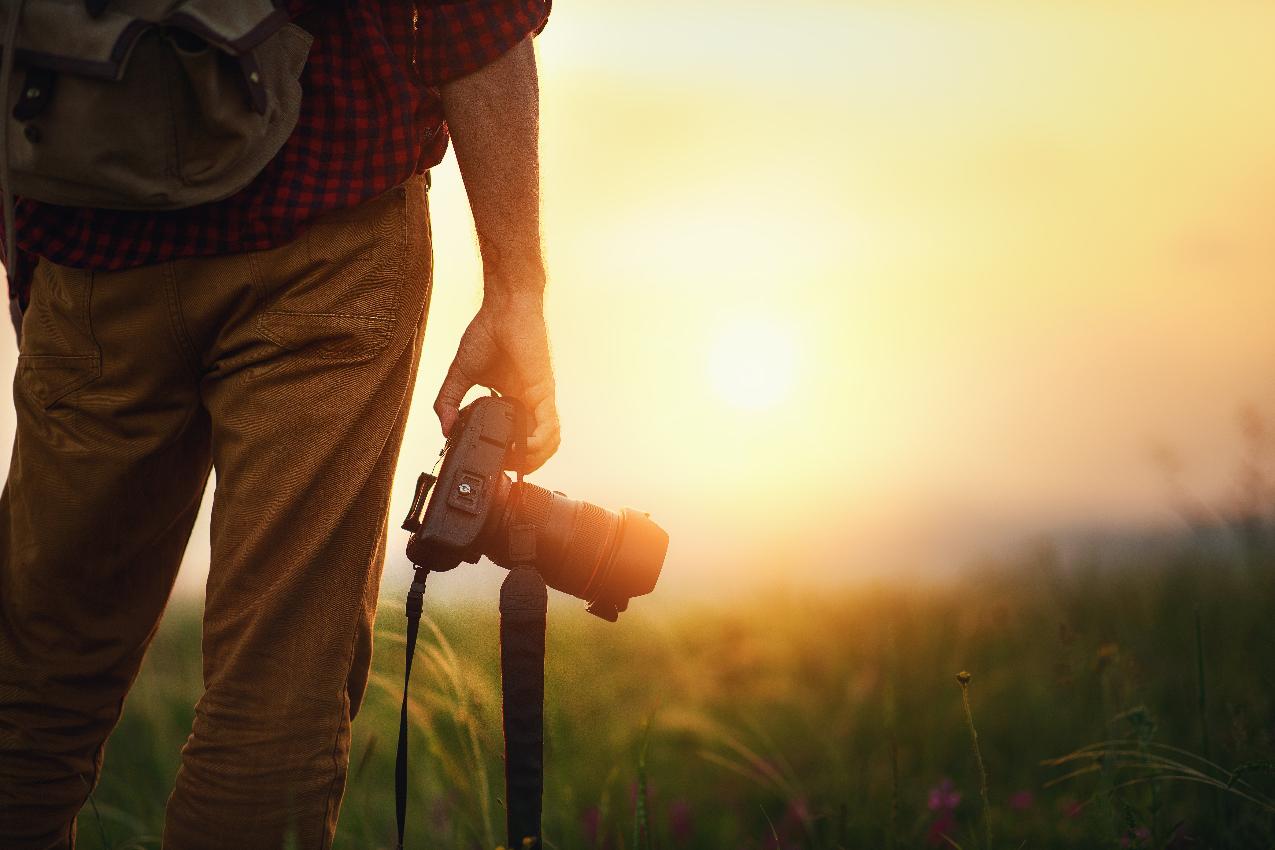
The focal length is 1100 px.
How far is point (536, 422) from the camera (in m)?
0.78
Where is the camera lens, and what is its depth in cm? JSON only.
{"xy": [583, 547], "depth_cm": 81.3}
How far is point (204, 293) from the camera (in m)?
0.66
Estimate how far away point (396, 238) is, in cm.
69.5
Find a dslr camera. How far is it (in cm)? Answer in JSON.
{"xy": [528, 519], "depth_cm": 79.3}
